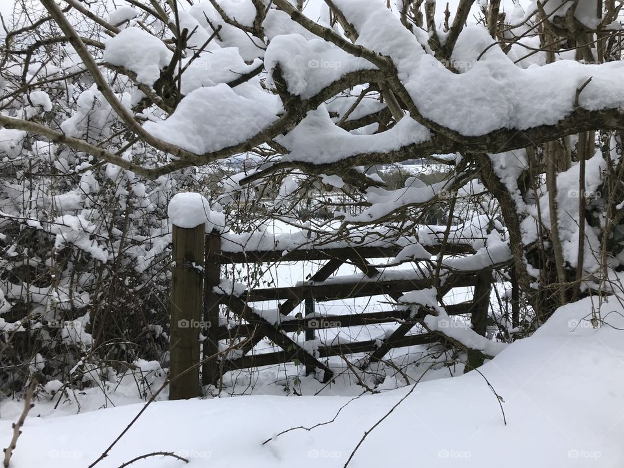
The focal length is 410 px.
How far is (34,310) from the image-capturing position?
122 inches

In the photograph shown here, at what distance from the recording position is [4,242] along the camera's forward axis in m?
3.66

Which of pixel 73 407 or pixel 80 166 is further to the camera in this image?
pixel 80 166

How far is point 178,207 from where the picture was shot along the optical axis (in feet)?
10.4

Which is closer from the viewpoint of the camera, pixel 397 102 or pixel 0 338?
pixel 397 102

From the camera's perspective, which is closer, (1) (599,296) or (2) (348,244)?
(1) (599,296)

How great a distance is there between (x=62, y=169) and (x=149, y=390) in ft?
7.11

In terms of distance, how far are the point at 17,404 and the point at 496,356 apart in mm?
3491

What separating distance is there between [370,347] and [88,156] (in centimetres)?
333

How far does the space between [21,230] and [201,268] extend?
169cm

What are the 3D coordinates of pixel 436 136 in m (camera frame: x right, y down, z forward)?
(0.60, -0.47, 1.98)

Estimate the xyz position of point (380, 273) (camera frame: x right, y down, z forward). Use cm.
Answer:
(62, 35, 372)

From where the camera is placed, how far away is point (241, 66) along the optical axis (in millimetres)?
2094

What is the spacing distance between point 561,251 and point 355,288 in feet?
5.23

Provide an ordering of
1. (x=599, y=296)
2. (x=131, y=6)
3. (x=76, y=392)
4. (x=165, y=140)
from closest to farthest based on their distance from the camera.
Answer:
(x=165, y=140) < (x=599, y=296) < (x=131, y=6) < (x=76, y=392)

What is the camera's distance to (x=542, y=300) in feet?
9.35

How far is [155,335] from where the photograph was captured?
4.06 meters

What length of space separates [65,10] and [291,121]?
1148 mm

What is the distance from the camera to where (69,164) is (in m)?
3.98

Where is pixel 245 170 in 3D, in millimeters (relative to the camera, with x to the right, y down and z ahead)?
(-540, -513, 3348)

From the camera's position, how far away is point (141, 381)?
3477mm

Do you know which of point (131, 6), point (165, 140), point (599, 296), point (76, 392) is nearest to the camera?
point (165, 140)

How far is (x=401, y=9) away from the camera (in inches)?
110
